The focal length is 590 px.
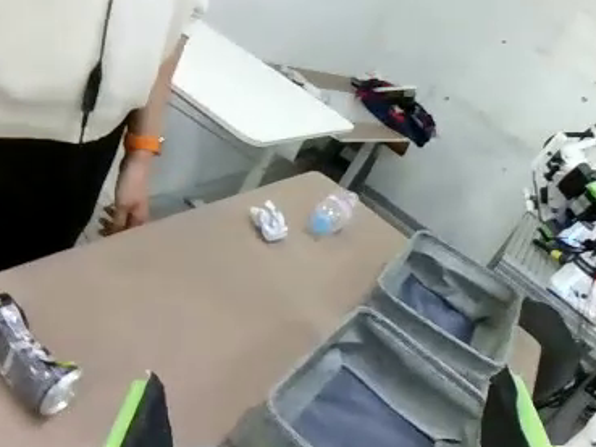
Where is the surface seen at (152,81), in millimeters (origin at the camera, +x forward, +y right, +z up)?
(803, -207, 203)

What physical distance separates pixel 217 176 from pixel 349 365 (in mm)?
2302

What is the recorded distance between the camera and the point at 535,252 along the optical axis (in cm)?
220.8

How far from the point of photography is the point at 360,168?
11.122 ft

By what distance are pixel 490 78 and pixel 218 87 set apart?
2449mm

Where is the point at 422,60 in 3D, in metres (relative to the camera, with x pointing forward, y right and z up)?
(3.508, 0.775, 1.018)

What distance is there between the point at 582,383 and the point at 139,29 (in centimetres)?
178.3

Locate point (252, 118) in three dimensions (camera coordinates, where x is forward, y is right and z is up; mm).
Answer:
(1339, -104, 243)

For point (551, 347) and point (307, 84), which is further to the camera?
point (307, 84)

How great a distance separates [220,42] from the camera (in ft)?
5.764

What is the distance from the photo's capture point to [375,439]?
63.5cm

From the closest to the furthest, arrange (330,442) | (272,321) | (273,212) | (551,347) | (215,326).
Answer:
(330,442)
(215,326)
(272,321)
(273,212)
(551,347)

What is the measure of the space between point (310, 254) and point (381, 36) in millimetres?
2979

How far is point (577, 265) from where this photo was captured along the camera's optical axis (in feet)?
6.225

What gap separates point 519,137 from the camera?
3.358 metres

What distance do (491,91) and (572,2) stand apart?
29.48 inches

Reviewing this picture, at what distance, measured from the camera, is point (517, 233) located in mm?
2384

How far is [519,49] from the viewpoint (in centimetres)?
323.3

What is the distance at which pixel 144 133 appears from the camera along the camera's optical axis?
0.876m

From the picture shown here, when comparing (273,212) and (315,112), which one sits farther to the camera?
(315,112)

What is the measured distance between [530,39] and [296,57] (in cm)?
140.2

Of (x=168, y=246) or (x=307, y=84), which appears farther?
(x=307, y=84)

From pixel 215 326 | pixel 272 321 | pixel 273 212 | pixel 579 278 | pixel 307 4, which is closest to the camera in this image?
pixel 215 326
